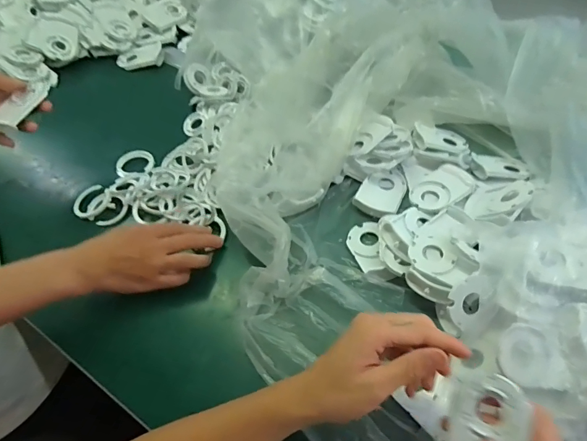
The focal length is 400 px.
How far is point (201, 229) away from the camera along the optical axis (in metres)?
0.50

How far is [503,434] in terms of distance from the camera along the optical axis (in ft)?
0.82

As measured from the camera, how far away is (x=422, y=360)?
0.27 m

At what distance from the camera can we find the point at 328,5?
0.66 meters

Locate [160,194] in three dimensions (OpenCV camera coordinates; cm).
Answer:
(-17.4, -3.1, 57.0)

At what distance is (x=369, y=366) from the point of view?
27.4 centimetres

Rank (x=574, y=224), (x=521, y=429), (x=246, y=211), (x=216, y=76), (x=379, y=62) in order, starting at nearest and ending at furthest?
1. (x=521, y=429)
2. (x=574, y=224)
3. (x=246, y=211)
4. (x=379, y=62)
5. (x=216, y=76)

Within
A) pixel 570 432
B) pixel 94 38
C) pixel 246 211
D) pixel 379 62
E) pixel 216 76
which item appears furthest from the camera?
pixel 94 38

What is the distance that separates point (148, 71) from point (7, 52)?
0.24m

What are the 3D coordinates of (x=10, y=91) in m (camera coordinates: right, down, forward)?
(-0.353, -0.158, 0.578)

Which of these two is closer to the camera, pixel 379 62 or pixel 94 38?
pixel 379 62

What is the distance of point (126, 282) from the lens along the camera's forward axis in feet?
1.46

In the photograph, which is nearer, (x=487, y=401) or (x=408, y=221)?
(x=487, y=401)

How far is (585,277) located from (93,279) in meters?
0.48

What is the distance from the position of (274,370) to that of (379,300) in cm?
13.7

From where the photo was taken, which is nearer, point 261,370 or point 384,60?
point 261,370

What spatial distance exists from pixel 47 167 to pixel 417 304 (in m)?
0.58

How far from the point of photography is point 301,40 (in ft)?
2.17

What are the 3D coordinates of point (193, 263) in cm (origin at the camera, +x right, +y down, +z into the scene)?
(-11.2, 5.3, 47.7)

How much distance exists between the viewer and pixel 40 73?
79.9 cm

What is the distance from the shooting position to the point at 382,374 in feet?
0.89

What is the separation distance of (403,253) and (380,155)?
6.54 inches

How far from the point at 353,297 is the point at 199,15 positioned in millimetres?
515
